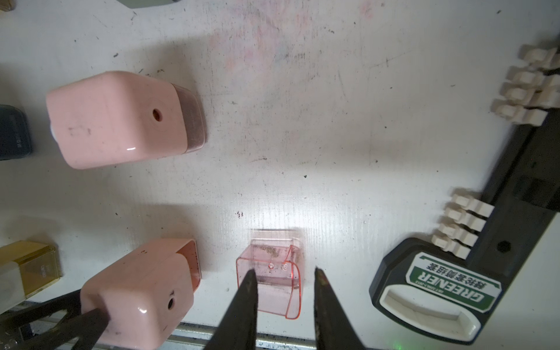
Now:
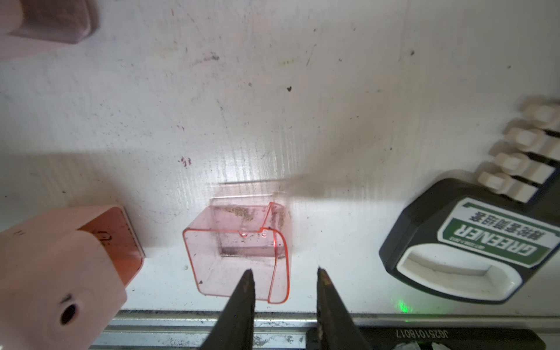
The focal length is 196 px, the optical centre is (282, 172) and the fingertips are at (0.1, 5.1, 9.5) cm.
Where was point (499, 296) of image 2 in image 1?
[466, 337]
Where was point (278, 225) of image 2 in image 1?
[295, 261]
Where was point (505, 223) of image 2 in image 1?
[453, 273]
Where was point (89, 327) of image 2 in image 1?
[176, 315]
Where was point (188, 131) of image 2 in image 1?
[244, 196]
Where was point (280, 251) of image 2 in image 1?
[296, 282]
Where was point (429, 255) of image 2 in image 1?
[408, 297]
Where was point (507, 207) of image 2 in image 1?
[452, 261]
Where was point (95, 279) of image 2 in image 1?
[183, 285]
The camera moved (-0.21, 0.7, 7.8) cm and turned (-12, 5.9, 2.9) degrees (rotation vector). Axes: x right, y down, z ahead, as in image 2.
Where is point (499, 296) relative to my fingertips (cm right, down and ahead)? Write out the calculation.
Same point in image 1: (466, 337)
Lens distortion: small
Corrected for the turn = (466, 337) rotated by (12, -5.9, -2.9) degrees = (418, 261)
Disparity in x = 418 − 499 = -81 px
Pixels from centre = 418 − 282 = 136 px
Depth = (focal length × move right − pixels from centre × move ahead) ÷ disparity = (196 × (-0.21) − 136 × 7.8) ÷ (-81) = (-41.16 − 1060.8) ÷ (-81) = -1101.96 ÷ (-81) = 13.6 cm
Right of the camera ≈ 15.1 cm
Down from the camera ≈ 8.1 cm
From the fingertips = (right, down, depth) − fingertips = (15.1, 8.1, 13.6) − (0.1, 5.1, 9.5) = (15.0, 3.0, 4.1) cm
Between the fingers? no
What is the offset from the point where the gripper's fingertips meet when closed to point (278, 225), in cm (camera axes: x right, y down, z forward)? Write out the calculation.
Same point in image 1: (295, 261)
Lens distortion: small, but non-square pixels can throw off triangulation
Estimated depth ≈ 13.1 cm
Right of the camera ≈ -0.2 cm
Down from the camera ≈ 3.3 cm
From the fingertips = (right, down, depth) − fingertips = (-0.2, 3.3, 13.1) − (0.1, 5.1, 9.5) = (-0.3, -1.8, 3.6) cm
Between the fingers? no
